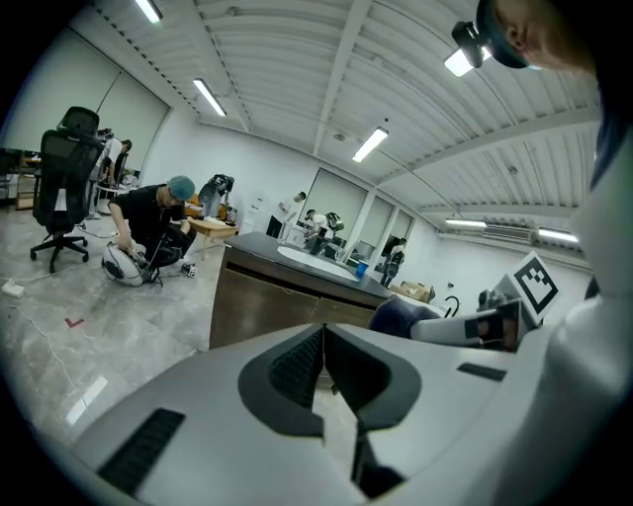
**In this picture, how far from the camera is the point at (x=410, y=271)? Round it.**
approx. 458 centimetres

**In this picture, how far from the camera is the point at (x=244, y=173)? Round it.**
approx. 342 centimetres

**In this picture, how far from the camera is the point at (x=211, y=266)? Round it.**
approx. 169 centimetres

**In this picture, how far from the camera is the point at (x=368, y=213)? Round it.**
approx. 429 centimetres

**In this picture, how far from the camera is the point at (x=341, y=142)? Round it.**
approx. 284 centimetres

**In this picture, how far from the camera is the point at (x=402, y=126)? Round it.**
approx. 172 centimetres

